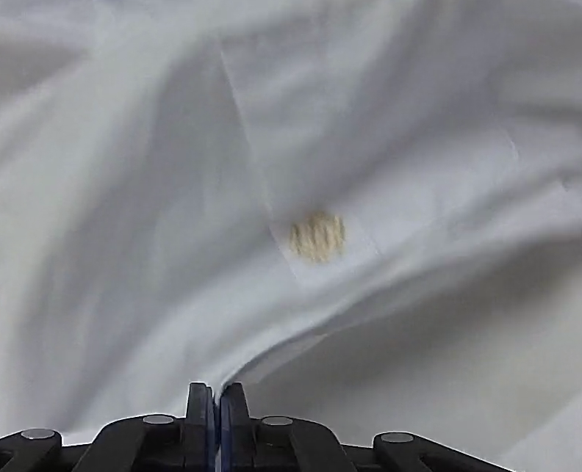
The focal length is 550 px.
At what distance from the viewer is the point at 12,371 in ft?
0.56

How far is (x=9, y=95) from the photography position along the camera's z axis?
22.6cm

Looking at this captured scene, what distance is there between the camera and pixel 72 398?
0.17 m

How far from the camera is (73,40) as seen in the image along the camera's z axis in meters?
0.23

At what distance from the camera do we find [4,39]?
0.22 m

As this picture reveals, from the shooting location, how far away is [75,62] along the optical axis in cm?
22.8

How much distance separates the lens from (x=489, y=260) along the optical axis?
0.641ft
